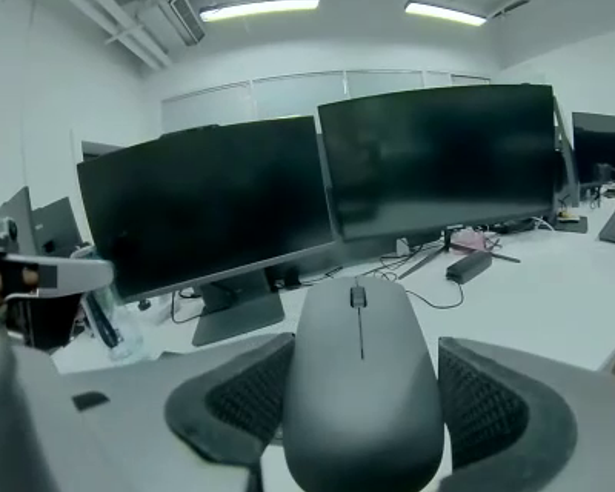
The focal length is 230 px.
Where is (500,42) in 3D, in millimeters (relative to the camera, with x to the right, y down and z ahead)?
(2864, -3316, 2048)

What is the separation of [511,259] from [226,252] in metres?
0.70

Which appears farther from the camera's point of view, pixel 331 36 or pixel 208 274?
pixel 331 36

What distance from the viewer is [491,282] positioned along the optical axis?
1.363ft

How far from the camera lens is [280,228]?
53.5 centimetres

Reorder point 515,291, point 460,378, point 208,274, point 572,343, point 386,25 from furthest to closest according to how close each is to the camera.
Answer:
point 386,25, point 208,274, point 515,291, point 572,343, point 460,378

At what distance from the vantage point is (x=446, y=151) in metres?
0.46

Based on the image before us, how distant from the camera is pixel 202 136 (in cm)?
44.8

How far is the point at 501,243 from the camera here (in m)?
0.56

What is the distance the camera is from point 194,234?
1.617ft

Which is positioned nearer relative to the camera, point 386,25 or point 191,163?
point 191,163

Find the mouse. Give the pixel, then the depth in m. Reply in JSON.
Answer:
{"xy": [362, 372], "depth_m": 0.076}

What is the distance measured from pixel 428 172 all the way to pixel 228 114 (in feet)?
9.50

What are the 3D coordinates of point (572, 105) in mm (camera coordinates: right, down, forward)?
(3214, -1793, 1379)

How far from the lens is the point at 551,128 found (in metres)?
0.34

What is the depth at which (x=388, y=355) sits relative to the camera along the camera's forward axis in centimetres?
7.9

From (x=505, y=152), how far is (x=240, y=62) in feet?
10.47

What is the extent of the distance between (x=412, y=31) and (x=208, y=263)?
3.84m
